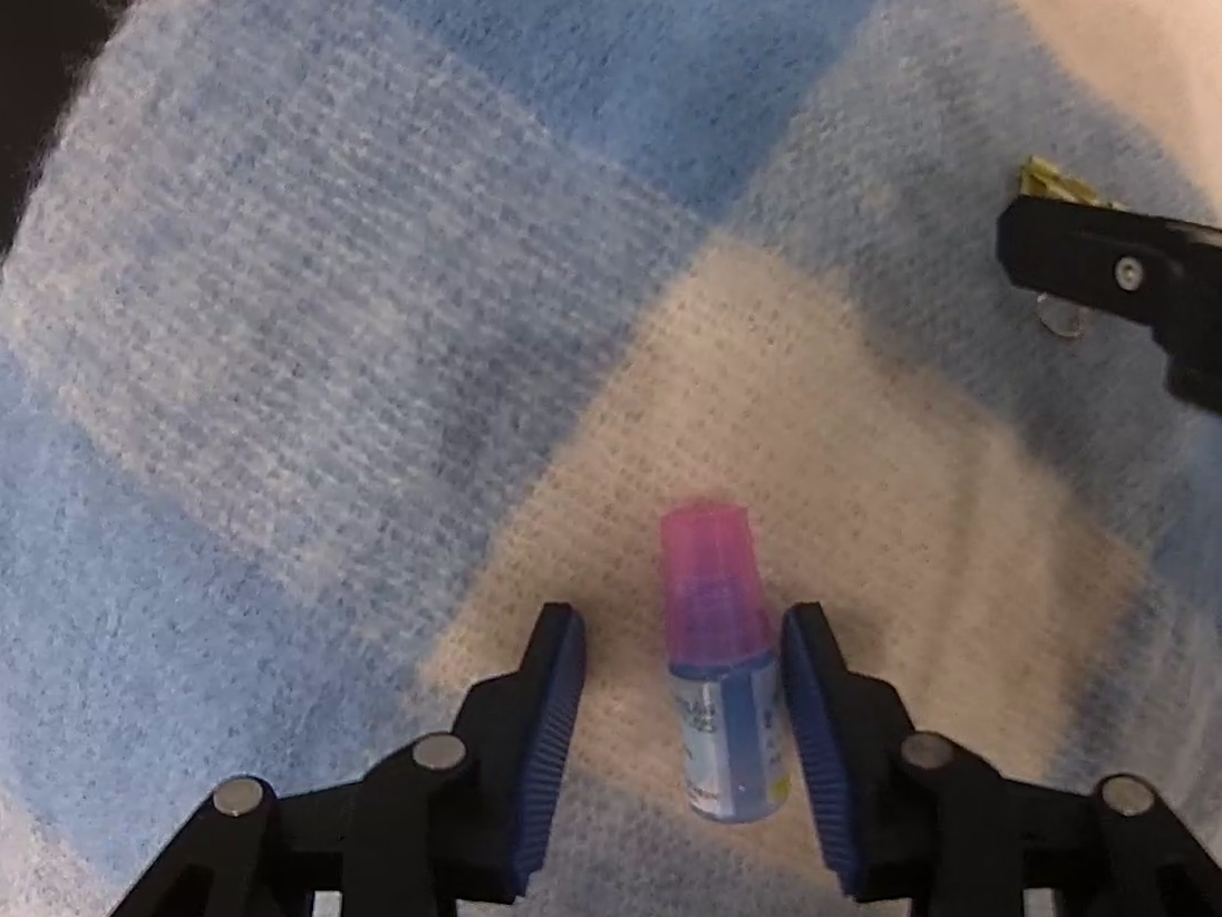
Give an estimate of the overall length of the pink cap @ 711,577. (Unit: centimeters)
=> Around 2.7 cm
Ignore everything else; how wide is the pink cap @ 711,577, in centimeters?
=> Around 1.6 cm
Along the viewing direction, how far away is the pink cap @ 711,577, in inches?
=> Around 4.4 in
